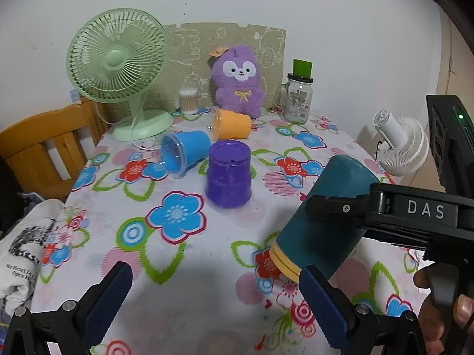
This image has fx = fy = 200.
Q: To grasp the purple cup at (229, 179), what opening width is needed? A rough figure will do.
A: About 6 centimetres
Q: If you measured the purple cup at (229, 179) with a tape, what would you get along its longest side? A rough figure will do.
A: About 9 centimetres
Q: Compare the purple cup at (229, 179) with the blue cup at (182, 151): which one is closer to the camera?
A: The purple cup
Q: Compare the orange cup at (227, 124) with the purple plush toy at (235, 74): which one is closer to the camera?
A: The orange cup
